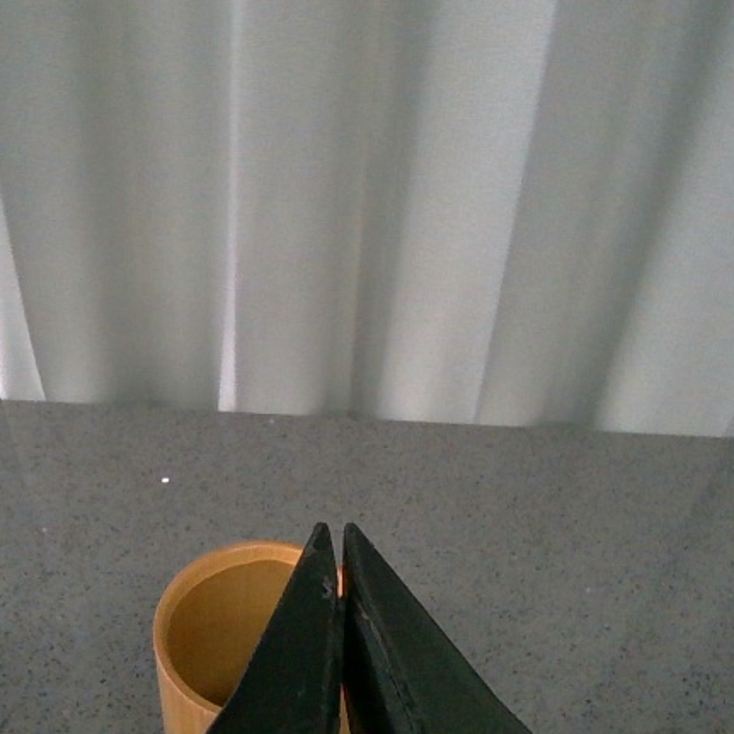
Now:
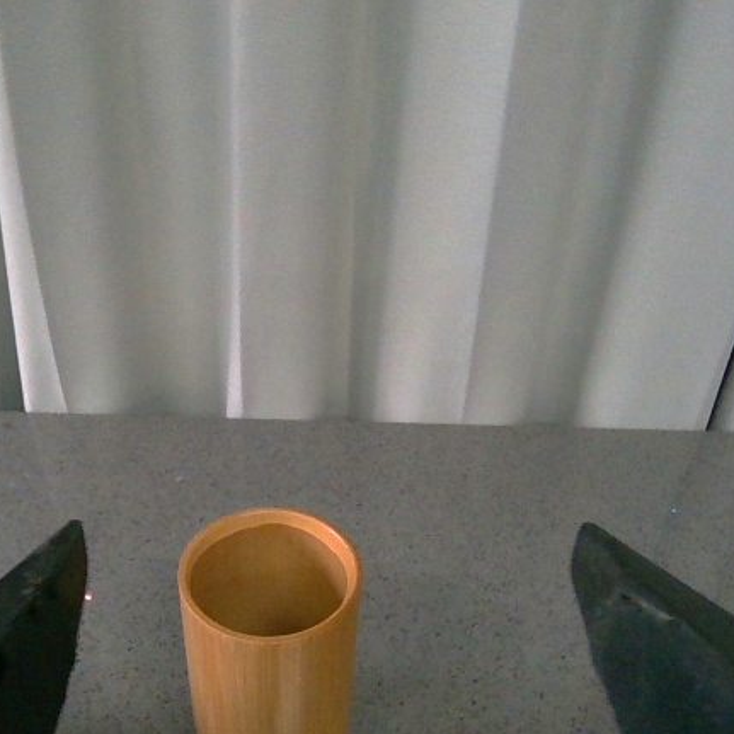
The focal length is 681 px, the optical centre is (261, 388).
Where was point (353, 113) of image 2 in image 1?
[367, 77]
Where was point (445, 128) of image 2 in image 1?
[471, 98]
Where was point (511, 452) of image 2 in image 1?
[527, 457]
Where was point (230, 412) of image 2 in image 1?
[222, 405]
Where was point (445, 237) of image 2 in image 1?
[465, 221]
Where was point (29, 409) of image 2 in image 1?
[4, 396]
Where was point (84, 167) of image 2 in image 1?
[63, 132]
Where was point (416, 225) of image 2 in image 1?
[433, 207]
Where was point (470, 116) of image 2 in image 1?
[501, 85]
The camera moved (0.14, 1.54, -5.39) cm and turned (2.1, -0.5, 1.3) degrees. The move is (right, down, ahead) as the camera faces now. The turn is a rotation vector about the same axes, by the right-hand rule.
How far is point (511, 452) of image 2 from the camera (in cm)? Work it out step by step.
Match in image 1: (527, 457)
Lens distortion: small
Without the rotation = (527, 457) rotated by (-2.1, 0.5, -1.3) degrees = (537, 476)
Disparity in x = 537 − 511 = 26 px
Pixels from centre = 537 − 261 = 276 px
Depth = (focal length × move right − pixels from centre × move ahead) / disparity = (681 × 0.14 − 276 × (-5.39)) / 26 = (95.34 − (-1487.64)) / 26 = 1582.98 / 26 = 60.9 cm
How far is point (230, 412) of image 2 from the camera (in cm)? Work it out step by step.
Match in image 1: (222, 405)
Lens distortion: small
Without the rotation = (222, 405) rotated by (-2.1, 0.5, -1.3) degrees = (229, 431)
Disparity in y = 431 − 412 = 19 px
Pixels from centre = 431 − 388 = 43 px
Depth = (focal length × move down − pixels from centre × move ahead) / disparity = (681 × 1.54 − 43 × (-5.39)) / 19 = (1048.74 − (-231.77)) / 19 = 1280.51 / 19 = 67.4 cm
